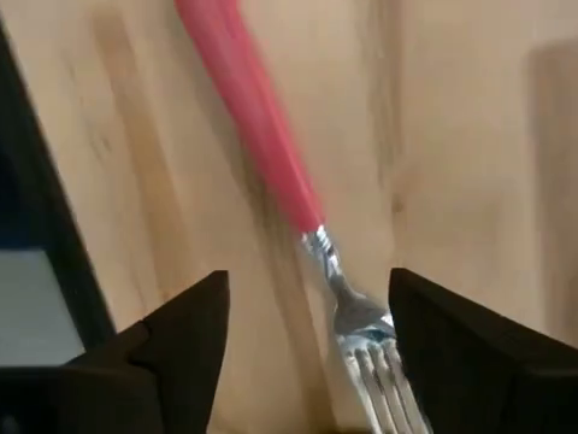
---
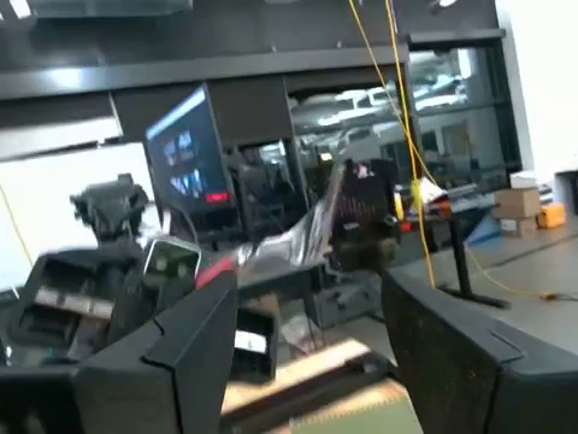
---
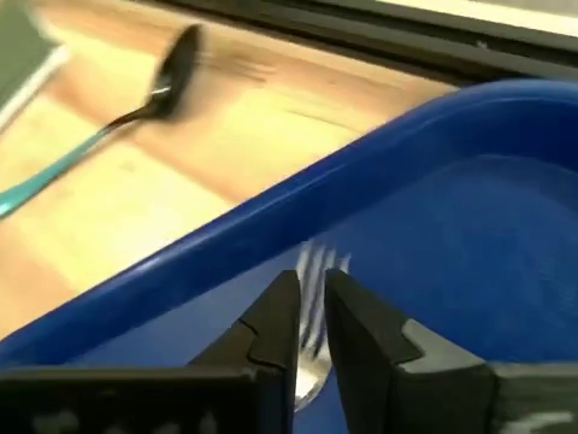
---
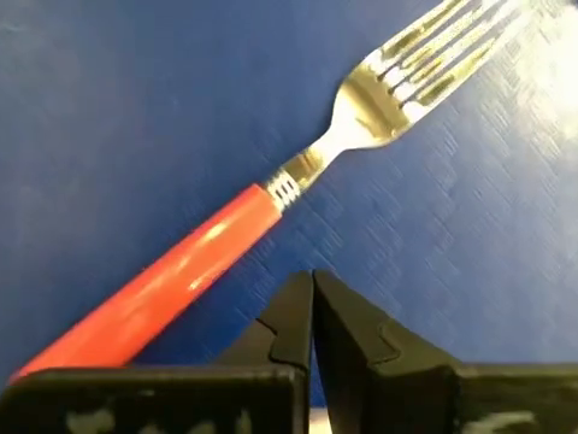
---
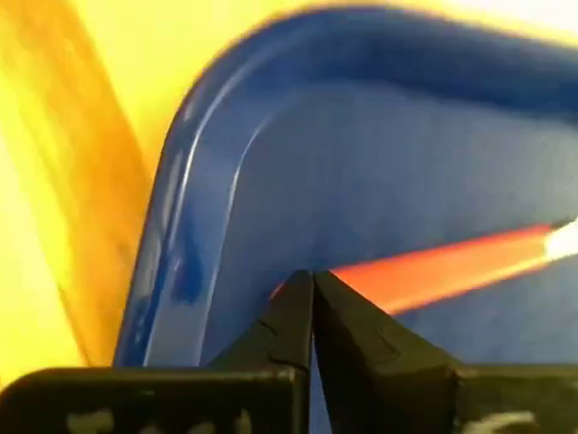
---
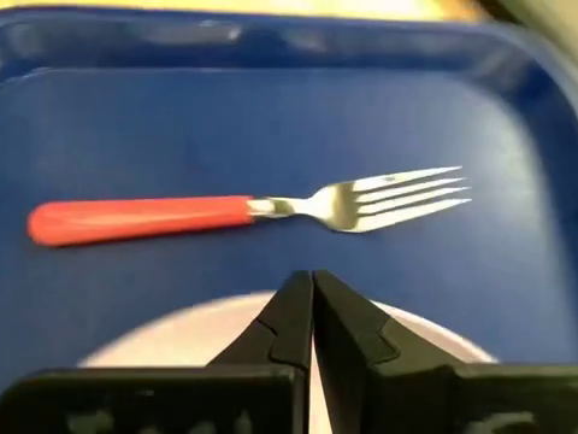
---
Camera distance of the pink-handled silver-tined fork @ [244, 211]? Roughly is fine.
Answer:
19 cm
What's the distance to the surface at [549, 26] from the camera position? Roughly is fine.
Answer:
27 cm
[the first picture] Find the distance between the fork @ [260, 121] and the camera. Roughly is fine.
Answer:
13 cm
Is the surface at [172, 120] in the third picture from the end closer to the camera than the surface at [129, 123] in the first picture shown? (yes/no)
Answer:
Yes
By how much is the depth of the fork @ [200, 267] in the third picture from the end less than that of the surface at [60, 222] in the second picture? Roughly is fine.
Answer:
262 cm
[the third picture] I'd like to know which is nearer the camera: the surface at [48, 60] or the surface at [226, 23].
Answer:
The surface at [226, 23]
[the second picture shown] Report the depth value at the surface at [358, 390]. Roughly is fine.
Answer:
65 cm
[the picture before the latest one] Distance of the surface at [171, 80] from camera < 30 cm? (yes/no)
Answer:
Yes
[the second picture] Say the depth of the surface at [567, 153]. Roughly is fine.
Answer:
449 cm
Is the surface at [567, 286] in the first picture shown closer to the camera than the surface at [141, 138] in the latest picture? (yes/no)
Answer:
Yes
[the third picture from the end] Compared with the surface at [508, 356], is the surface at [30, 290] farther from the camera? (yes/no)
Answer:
No
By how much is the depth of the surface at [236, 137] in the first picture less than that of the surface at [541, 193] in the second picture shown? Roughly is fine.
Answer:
441 cm
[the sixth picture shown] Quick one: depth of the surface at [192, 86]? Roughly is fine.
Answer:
21 cm
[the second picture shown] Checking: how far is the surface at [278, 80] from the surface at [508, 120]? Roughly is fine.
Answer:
290 cm
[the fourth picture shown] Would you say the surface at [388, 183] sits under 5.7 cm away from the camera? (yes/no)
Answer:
No
